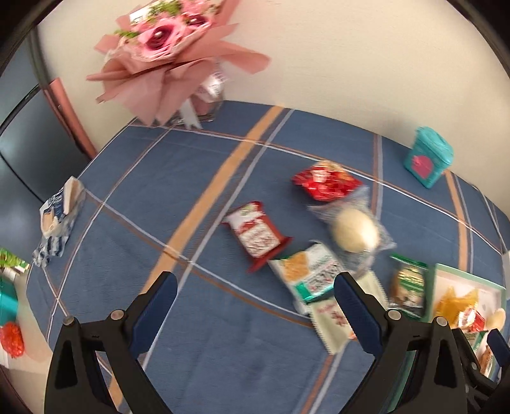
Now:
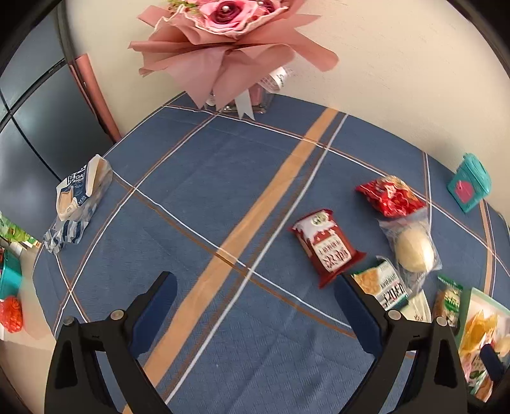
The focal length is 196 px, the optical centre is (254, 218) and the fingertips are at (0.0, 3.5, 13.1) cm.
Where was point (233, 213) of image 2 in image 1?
[177, 215]
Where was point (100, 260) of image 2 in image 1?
[79, 268]
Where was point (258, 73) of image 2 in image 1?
[190, 88]
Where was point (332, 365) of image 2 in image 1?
[273, 349]
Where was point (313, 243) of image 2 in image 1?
[239, 233]
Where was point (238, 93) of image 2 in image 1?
[178, 108]
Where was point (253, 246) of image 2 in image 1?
[193, 241]
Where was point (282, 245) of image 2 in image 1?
[218, 238]
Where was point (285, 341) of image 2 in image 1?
[224, 325]
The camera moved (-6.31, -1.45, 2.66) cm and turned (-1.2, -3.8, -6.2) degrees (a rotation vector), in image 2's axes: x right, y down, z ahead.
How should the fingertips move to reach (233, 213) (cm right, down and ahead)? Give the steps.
Match in image 1: (177, 215)
Lens distortion: too large to triangulate
Estimated depth ≈ 24.2 cm
Right of the camera = (x - centre x) · depth / focal length = (233 - 254) · 24.2 / 196 = -2.6 cm
Down from the camera = (y - centre y) · depth / focal length = (213 - 218) · 24.2 / 196 = -0.6 cm
From the fingertips = (right, down, depth) - fingertips = (-2.6, -0.6, 24.2) - (0.0, 3.5, 13.1) = (-2.6, -4.1, 11.1) cm
Is that point where the fingertips would close? no
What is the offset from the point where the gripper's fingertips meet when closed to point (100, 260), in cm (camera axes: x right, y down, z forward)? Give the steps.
Match in image 1: (79, 268)
Lens distortion: significant, but it mostly cancels in the depth
Corrected for the turn = (79, 268) rotated by (1.2, 3.8, 6.2) degrees = (98, 244)
Parallax in y = 244 - 260 = -16 px
Pixels from centre = 244 - 218 = 26 px
Depth = (focal length · move down - pixels from centre · move ahead) / parallax = (196 · (-1.45) - 26 · 2.66) / (-16) = (-284.2 - 69.16) / (-16) = -353.36 / (-16) = 22.1 cm
Right of the camera ≈ -22.9 cm
Down from the camera ≈ 6.2 cm
From the fingertips = (right, down, depth) - fingertips = (-22.9, 6.2, 22.1) - (0.0, 3.5, 13.1) = (-22.9, 2.7, 9.0) cm
Is that point where the fingertips would close? no
